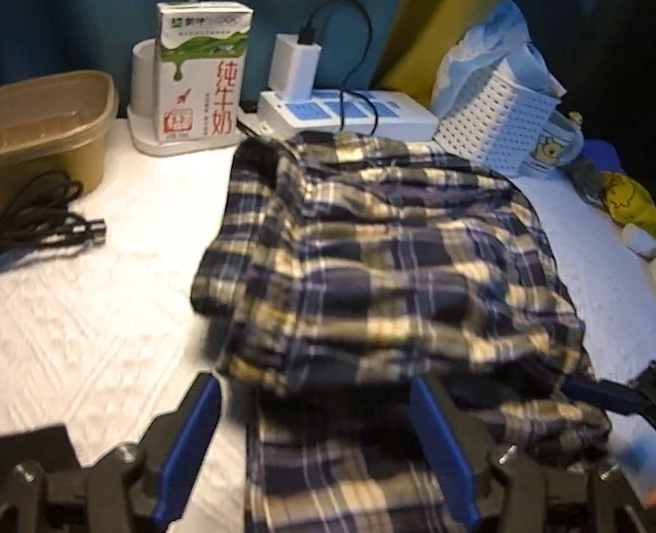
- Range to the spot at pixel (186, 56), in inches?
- 8.5 inches
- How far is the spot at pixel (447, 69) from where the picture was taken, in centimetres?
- 33.9 centimetres
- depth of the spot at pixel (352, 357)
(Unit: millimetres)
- 145 millimetres
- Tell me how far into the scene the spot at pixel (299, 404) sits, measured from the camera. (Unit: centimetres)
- 16.2 centimetres
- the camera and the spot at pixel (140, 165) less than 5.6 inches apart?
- nope
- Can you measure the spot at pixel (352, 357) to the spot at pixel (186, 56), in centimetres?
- 22.4 centimetres
